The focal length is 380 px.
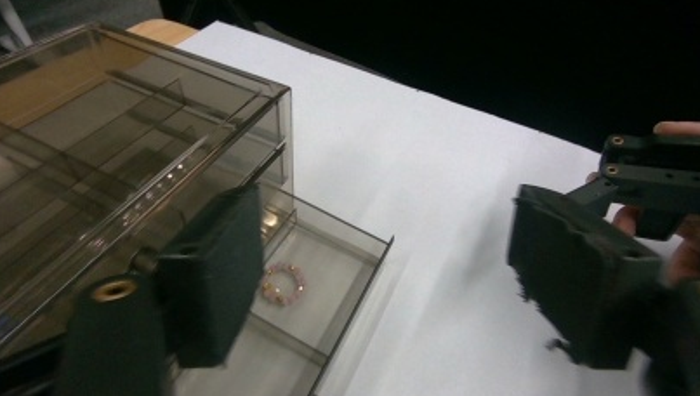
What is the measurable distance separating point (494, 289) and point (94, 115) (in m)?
0.27

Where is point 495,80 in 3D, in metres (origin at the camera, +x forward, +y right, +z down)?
(0.726, 0.283, -0.227)

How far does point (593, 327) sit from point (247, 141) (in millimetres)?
153

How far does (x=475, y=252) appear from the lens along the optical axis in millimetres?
262

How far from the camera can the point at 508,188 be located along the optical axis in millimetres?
306

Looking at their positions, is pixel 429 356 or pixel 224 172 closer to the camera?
pixel 224 172

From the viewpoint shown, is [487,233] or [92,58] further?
[487,233]

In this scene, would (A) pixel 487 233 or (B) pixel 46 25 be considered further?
(B) pixel 46 25

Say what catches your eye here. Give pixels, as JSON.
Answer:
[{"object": "bead bracelet", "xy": [280, 283]}]

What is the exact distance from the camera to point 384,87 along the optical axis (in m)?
0.38

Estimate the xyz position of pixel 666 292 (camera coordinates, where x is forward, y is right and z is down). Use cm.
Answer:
(6.4, 5.5, 1.6)

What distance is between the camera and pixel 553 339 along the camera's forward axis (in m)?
0.23

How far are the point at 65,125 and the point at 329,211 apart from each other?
0.17 meters

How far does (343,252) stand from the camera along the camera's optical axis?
25.0cm

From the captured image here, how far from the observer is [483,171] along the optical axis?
0.32m

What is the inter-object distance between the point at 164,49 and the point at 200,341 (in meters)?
0.18

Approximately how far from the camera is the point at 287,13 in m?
0.91

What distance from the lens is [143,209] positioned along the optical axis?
13.6cm
